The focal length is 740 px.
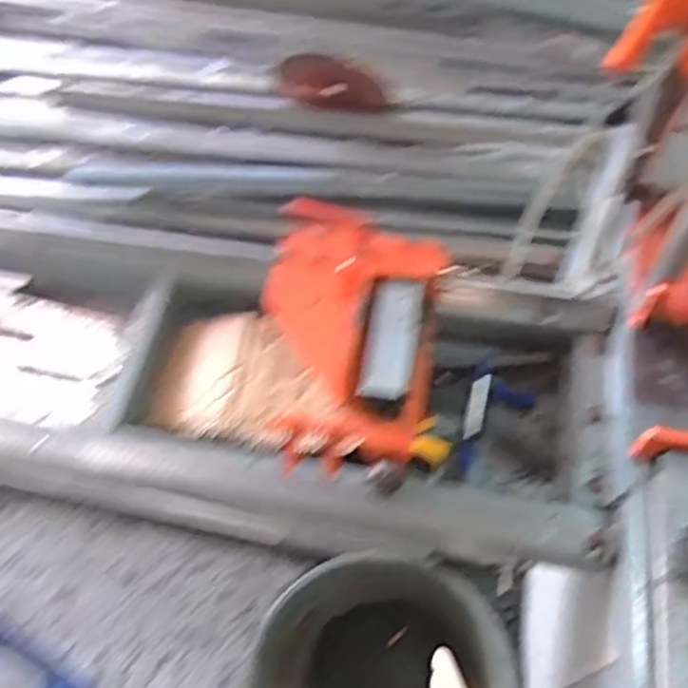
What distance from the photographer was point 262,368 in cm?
82.9

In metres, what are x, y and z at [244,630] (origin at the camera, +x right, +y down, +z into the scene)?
(-0.179, 0.517, 1.329)

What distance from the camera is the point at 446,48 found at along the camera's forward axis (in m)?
1.94

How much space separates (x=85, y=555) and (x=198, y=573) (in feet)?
0.71

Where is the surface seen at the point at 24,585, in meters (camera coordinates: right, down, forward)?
(-0.594, 0.449, 1.370)

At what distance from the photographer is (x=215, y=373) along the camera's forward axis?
2.758ft

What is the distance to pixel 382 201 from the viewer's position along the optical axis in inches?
65.65

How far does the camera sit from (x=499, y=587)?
1.22 meters

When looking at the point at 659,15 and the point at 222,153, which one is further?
the point at 222,153

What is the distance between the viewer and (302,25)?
80.50 inches

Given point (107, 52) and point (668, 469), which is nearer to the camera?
point (668, 469)

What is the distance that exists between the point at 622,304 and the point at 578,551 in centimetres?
26.5

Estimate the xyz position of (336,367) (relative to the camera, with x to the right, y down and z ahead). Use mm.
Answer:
(-7, 24, 751)

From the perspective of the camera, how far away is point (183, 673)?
1281 millimetres

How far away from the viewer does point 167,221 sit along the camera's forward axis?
177.9 centimetres

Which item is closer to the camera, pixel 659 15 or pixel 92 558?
pixel 659 15

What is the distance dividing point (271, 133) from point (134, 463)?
1187 millimetres

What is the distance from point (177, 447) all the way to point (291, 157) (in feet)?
3.73

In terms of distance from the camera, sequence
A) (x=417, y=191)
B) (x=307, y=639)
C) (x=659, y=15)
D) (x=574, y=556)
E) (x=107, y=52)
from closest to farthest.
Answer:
(x=659, y=15) < (x=574, y=556) < (x=307, y=639) < (x=417, y=191) < (x=107, y=52)

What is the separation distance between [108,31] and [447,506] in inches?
75.89

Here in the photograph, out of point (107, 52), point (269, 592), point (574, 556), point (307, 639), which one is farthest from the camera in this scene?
point (107, 52)

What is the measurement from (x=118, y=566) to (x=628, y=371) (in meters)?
1.03

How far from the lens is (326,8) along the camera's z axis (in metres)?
2.00
